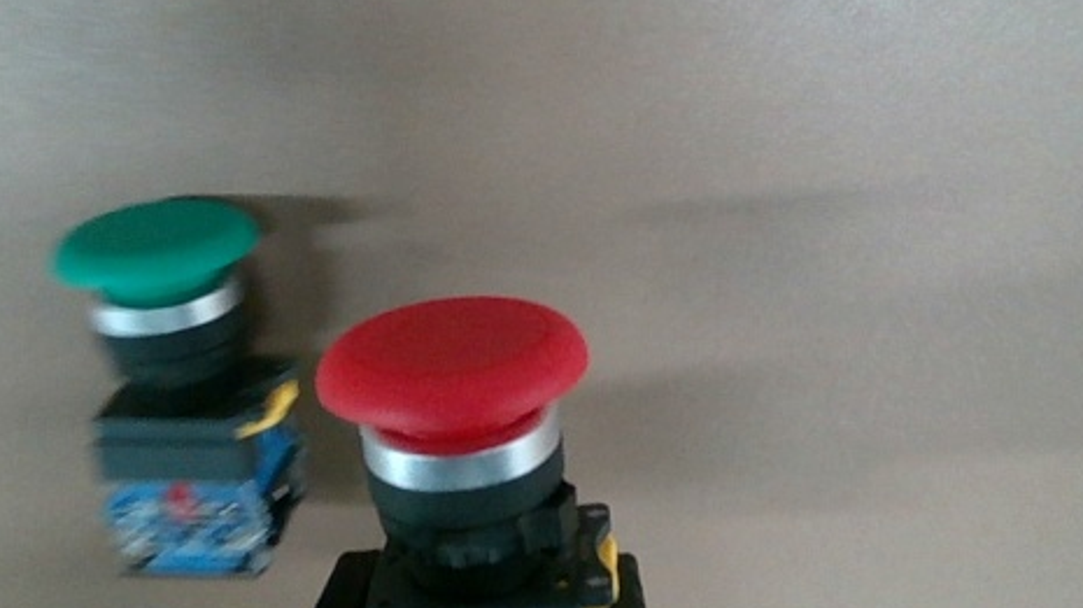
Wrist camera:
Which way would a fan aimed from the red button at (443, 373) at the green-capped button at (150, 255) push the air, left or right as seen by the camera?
Left.
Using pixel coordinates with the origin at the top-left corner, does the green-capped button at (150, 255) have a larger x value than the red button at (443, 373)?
No.
